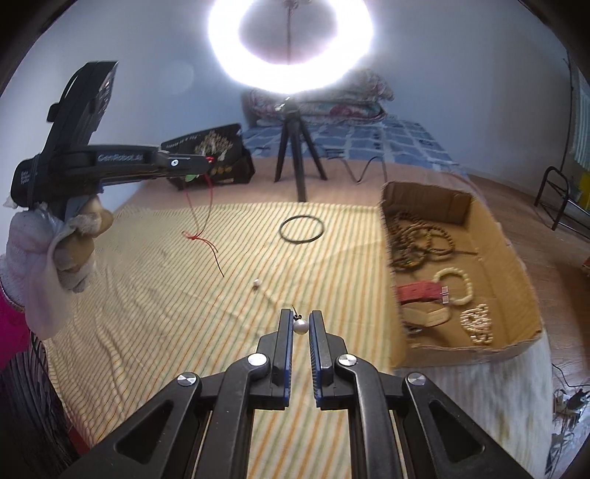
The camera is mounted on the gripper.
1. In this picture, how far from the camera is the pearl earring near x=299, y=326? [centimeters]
11.9 cm, roughly.
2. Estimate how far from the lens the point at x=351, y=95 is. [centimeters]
It's 88.5 cm away.
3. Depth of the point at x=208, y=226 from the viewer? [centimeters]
The depth is 38.2 cm.
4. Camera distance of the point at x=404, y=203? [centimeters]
Close to 32.9 cm.
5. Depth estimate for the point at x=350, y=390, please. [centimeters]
About 6.3 cm from the camera.
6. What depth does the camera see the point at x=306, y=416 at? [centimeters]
Roughly 16.0 cm.
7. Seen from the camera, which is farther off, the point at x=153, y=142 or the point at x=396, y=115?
The point at x=396, y=115 is further.
